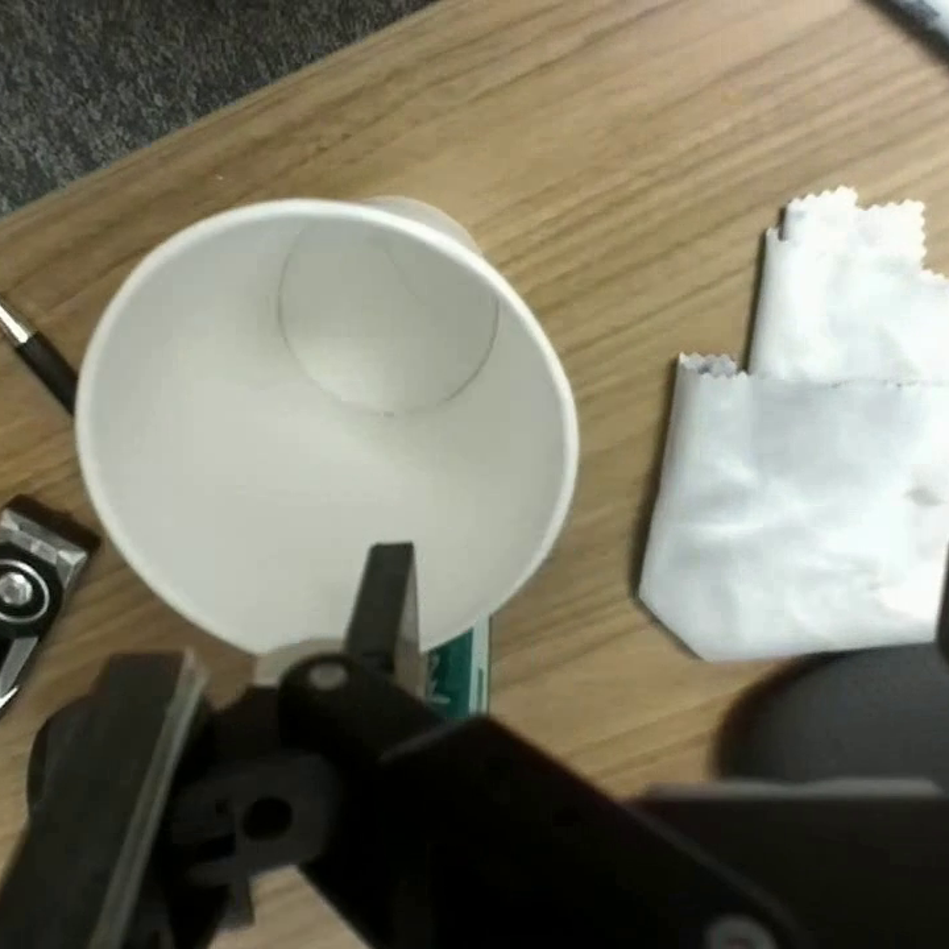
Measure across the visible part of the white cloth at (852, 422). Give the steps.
True size ≈ 13.0 cm
Edges: (808, 652), (895, 203)
Apparent size = √((895 - 808)² + (652 - 203)²) = 457 px
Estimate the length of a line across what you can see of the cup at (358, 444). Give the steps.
True size ≈ 8.9 cm
Edges: (78, 401), (577, 478)
Apparent size = √((577 - 78)² + (478 - 401)²) = 505 px
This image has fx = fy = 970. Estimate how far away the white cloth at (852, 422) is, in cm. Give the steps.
Distance = focal length × true size / apparent size = 970 × 13.0 / 457 = 27.6 cm
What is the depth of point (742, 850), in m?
0.089
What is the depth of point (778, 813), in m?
0.095
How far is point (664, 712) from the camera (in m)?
0.317
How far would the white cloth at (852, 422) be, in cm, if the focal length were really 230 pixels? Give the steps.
Distance = focal length × true size / apparent size = 230 × 13.0 / 457 = 6.5 cm
